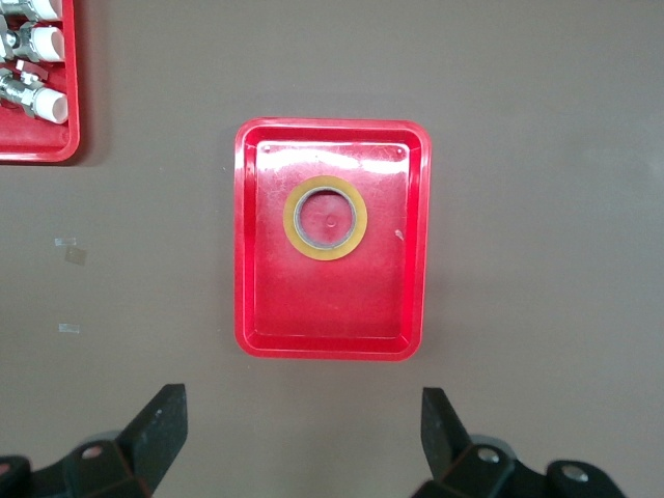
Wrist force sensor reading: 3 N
Query: What distance separates the tray located at 271,301 from the camera, in mm?
Result: 594 mm or so.
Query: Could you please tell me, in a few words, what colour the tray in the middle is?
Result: Bright red
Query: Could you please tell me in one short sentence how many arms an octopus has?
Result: An octopus has eight arms.
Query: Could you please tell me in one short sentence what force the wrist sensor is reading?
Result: The wrist force sensor is reading 3 N.
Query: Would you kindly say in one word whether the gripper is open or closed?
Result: Open
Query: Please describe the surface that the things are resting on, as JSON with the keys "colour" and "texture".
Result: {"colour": "grey", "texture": "smooth"}
